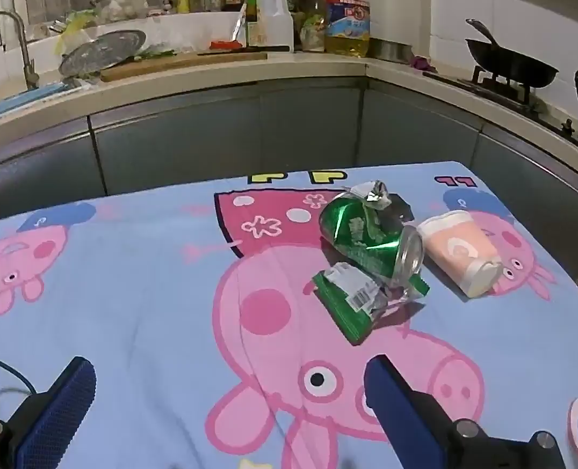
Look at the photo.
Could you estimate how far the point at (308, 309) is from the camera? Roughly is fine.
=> That's 11 inches.
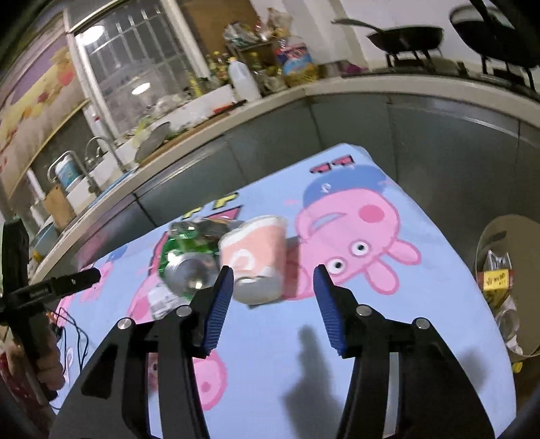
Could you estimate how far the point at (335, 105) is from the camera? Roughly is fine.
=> That's 25 inches.
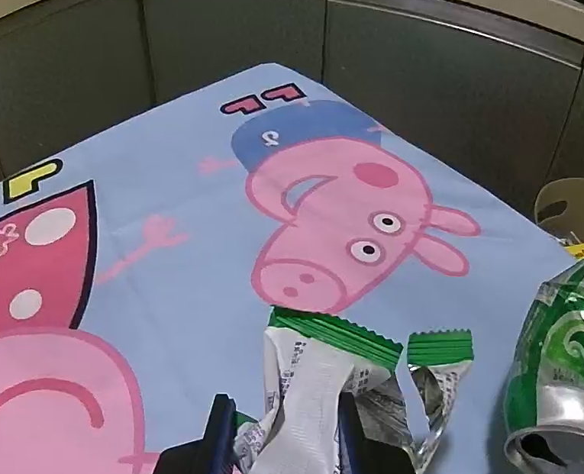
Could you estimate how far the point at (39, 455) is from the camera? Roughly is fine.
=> That's 7 inches.
